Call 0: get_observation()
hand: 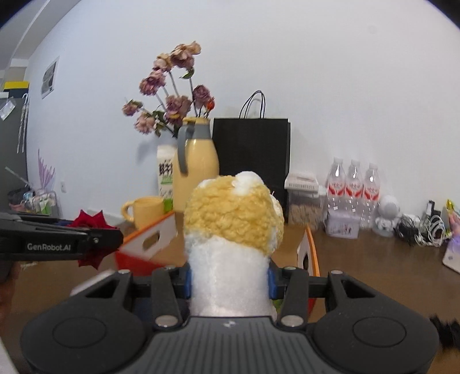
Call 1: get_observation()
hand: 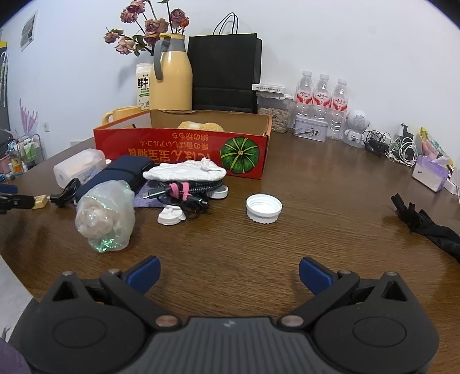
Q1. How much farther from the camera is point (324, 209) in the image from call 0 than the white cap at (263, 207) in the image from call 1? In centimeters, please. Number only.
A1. 40.3

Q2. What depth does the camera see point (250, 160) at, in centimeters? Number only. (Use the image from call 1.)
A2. 31.3

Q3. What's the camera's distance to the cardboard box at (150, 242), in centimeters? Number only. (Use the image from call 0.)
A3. 42.8

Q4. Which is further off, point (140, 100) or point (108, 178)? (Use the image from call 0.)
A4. point (108, 178)

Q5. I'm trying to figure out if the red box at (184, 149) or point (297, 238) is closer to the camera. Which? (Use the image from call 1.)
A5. point (297, 238)

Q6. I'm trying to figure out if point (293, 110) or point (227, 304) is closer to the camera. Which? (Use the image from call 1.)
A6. point (227, 304)

